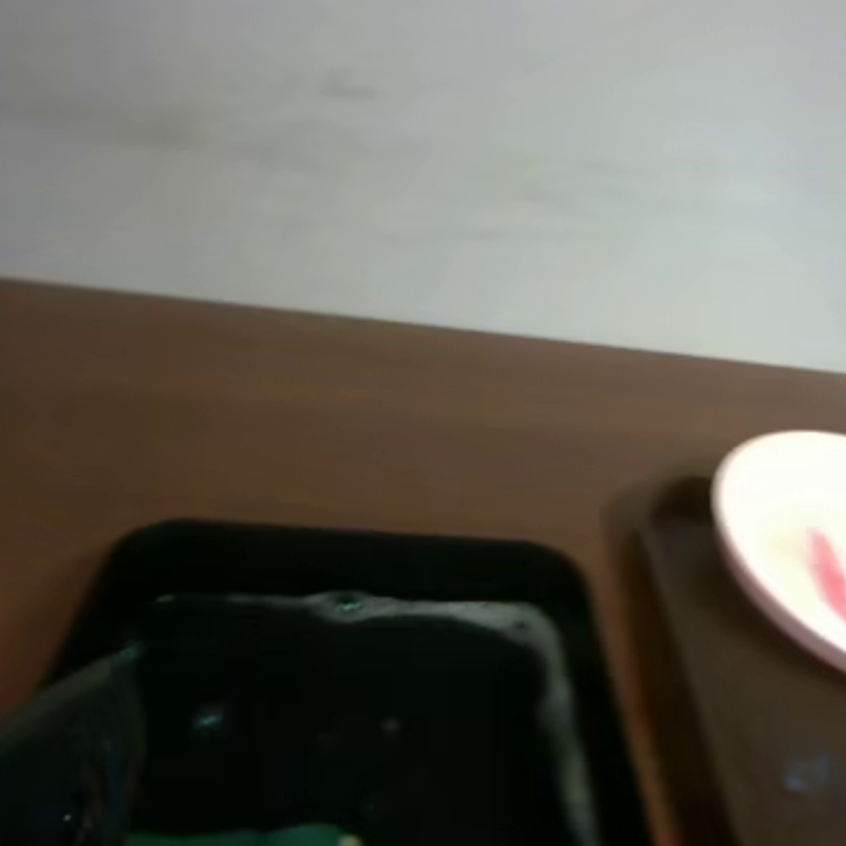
finger-to-brown tray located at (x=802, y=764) gap (inches): 10.3
